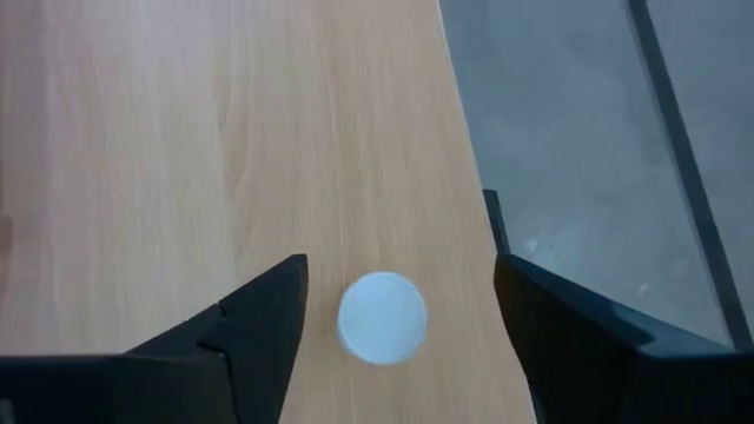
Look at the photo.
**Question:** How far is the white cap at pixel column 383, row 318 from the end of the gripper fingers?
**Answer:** 0.017 meters

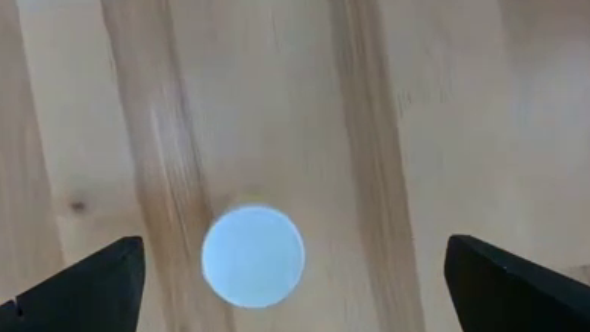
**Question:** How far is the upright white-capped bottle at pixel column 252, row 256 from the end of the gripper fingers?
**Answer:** 0.019 meters

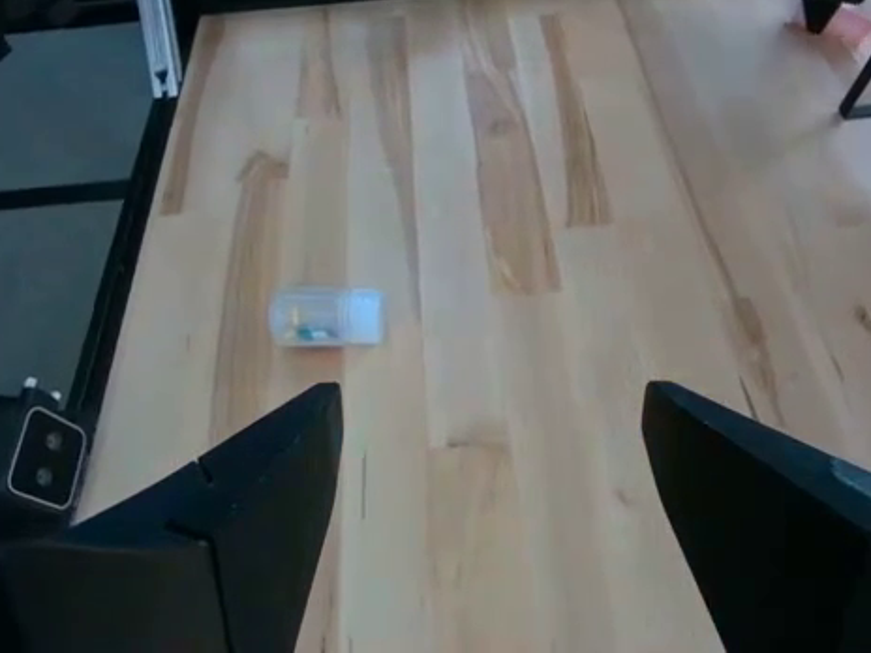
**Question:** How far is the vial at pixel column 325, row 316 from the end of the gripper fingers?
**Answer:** 0.250 meters

